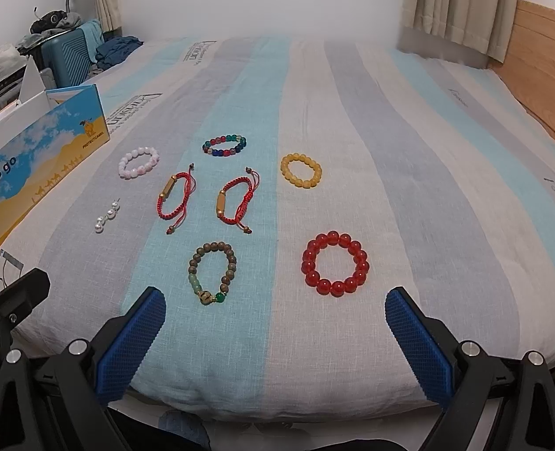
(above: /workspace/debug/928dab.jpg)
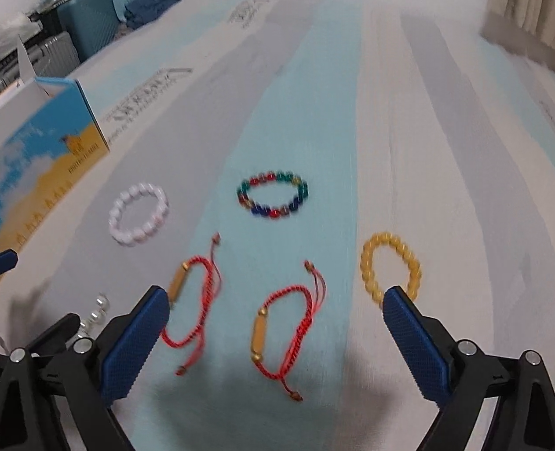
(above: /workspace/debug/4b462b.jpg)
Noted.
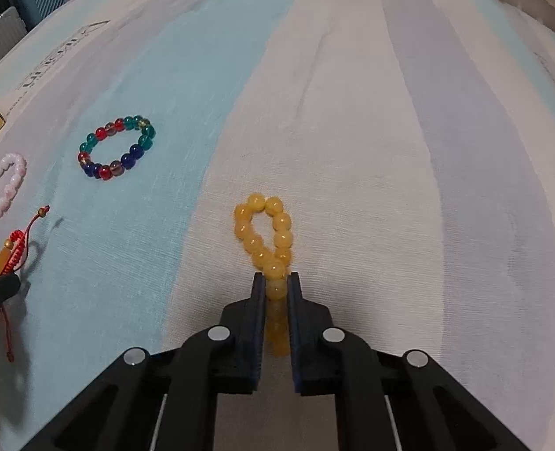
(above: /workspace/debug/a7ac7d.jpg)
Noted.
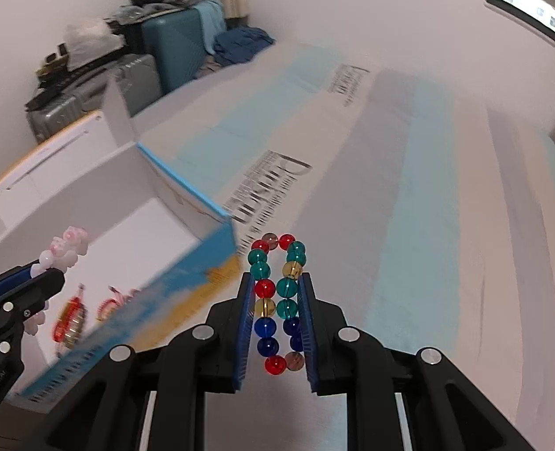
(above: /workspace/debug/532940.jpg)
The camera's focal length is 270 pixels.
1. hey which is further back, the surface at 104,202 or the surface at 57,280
The surface at 104,202
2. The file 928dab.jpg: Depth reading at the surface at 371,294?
25.1 centimetres
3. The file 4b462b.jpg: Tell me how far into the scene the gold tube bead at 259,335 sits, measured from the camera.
19.2 centimetres
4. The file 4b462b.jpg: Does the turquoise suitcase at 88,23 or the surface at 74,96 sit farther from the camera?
The turquoise suitcase at 88,23
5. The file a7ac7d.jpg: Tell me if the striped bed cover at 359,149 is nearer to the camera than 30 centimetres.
Yes
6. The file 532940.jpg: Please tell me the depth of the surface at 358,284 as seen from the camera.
36.3 centimetres
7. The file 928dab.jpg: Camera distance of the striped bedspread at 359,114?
54.5 centimetres
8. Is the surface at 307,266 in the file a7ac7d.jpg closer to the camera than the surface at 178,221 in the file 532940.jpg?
Yes
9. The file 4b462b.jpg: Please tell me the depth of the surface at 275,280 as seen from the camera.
21.9 centimetres
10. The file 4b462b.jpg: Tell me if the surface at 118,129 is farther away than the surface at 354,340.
Yes
